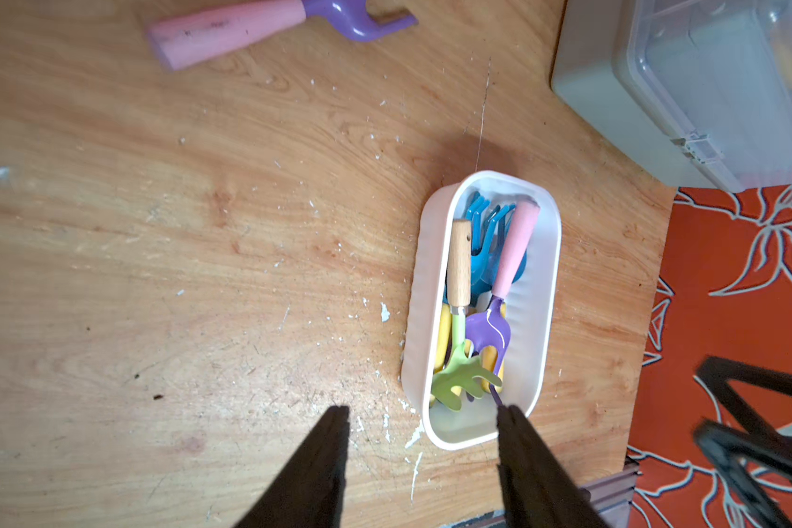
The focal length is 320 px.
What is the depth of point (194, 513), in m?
0.240
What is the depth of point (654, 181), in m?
0.615
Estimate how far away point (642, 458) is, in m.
0.683
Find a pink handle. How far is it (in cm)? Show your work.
Pixel: (193, 38)
Edge pixels: (155, 50), (301, 2)
Apparent size = √((301 − 155)² + (50 − 2)²) = 154 px
Actual size ≈ 10.3 cm
Distance = focal length × actual size ÷ apparent size = 320 × 10.3 ÷ 154 = 21.4 cm
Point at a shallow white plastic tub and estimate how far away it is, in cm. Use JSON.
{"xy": [456, 431], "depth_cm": 30.8}
